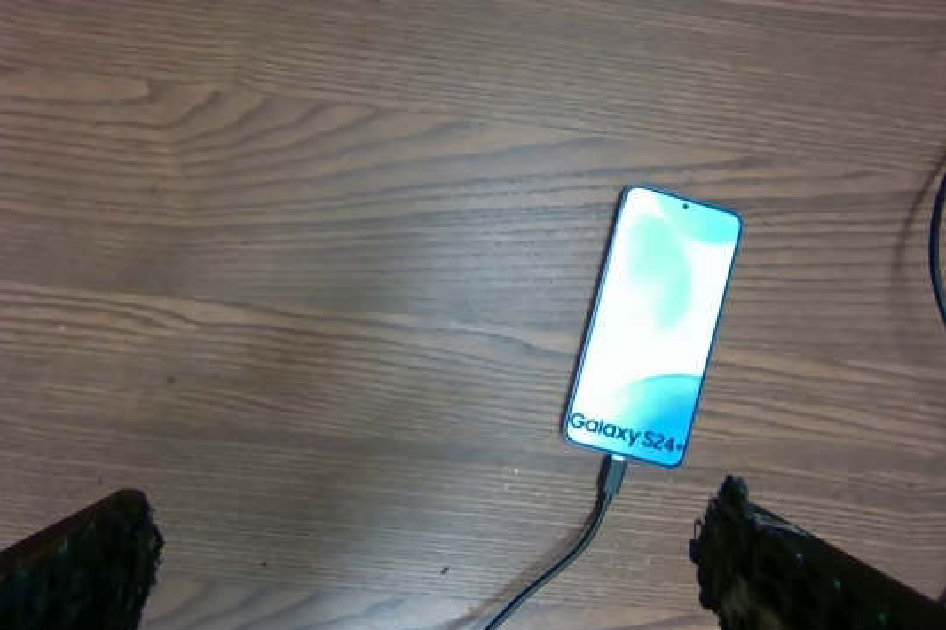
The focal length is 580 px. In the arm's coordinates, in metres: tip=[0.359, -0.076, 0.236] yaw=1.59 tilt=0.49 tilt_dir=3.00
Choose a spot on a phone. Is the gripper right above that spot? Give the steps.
Phone: at (675, 236)
Spot straight below the gripper: (400, 391)
Gap right in the image ≈ 0.162 m
Gap up in the image ≈ 0.092 m
Image right, in the arm's axes = (cos(yaw), sin(yaw)) = (cos(1.59), sin(1.59)) = (-0.019, 1.000)
Image up, in the arm's axes = (-sin(yaw), cos(yaw)) = (-1.000, -0.019)
Move = gap right × image right + gap up × image up = 0.162 × (-0.019, 1.000) + 0.092 × (-1.000, -0.019) = (-0.095, 0.160) m
New position = tip + move = (0.359, -0.076) + (-0.095, 0.160) = (0.264, 0.084) m
Distance to move = √((-0.095)² + 0.160²) = 0.186 m
Lined up (within 0.02 m)? 0.186 ≥ 0.02, so no
